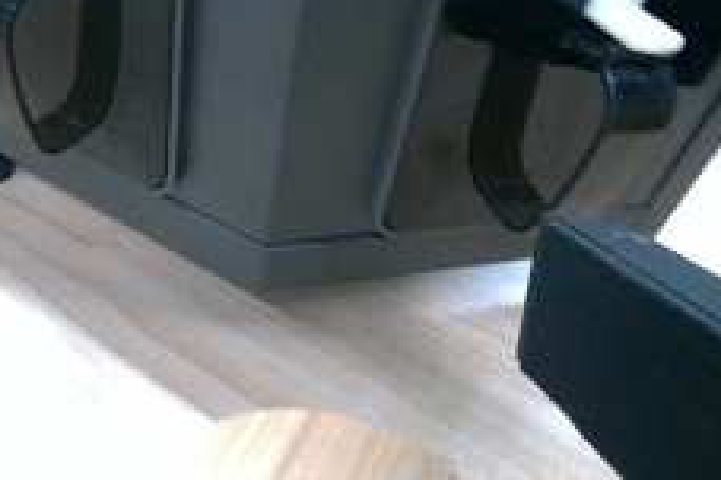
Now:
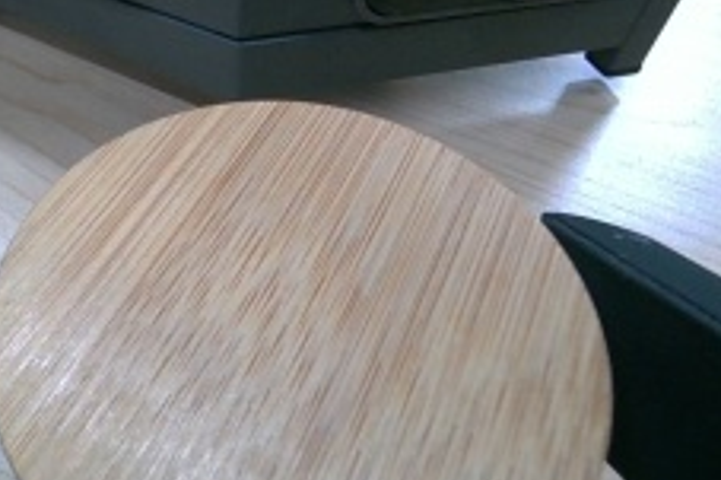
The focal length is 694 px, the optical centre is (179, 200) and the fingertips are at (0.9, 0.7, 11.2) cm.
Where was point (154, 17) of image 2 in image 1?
[190, 214]
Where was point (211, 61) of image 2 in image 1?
[239, 258]
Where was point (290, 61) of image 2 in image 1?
[310, 264]
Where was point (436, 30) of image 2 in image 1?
[446, 237]
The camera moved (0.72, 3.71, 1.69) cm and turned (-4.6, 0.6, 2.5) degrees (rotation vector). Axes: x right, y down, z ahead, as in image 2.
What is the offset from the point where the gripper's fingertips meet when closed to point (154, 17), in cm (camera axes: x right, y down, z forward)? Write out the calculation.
In image 1: (190, 214)
Lens distortion: small
With the camera's turn undone = (190, 214) rotated by (4.6, -0.6, -2.5) degrees = (182, 158)
Parallax in y = 158 - 17 = 141 px
Pixels from centre = 158 - 200 = -42 px
Depth = (focal length * move down - pixels from centre * move ahead) / parallax = (694 * 3.71 - (-42) * 1.69) / 141 = (2574.74 - (-70.98)) / 141 = 2645.72 / 141 = 18.8 cm
Right of the camera = (x - centre x) * depth / focal length = (154 - 179) * 18.8 / 694 = -0.7 cm
Down from the camera = (y - centre y) * depth / focal length = (17 - 200) * 18.8 / 694 = -5.0 cm
Offset = (right, down, depth) - fingertips = (-0.7, -5.0, 18.8) - (0.9, 0.7, 11.2) = (-1.6, -5.7, 7.6) cm
Between the fingers? no
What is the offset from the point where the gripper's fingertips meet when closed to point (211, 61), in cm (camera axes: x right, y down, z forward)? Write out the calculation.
In image 1: (239, 258)
Lens distortion: small
With the camera's turn undone = (239, 258) rotated by (4.6, -0.6, -2.5) degrees = (233, 200)
Parallax in y = 200 - 61 = 139 px
Pixels from centre = 200 - 200 = 0 px
Depth = (focal length * move down - pixels from centre * move ahead) / parallax = (694 * 3.71 - 0 * 1.69) / 139 = (2574.74 - 0) / 139 = 2574.74 / 139 = 18.5 cm
Right of the camera = (x - centre x) * depth / focal length = (211 - 179) * 18.5 / 694 = 0.9 cm
Down from the camera = (y - centre y) * depth / focal length = (61 - 200) * 18.5 / 694 = -3.7 cm
Offset = (right, down, depth) - fingertips = (0.9, -3.7, 18.5) - (0.9, 0.7, 11.2) = (0.0, -4.4, 7.3) cm
Between the fingers? no
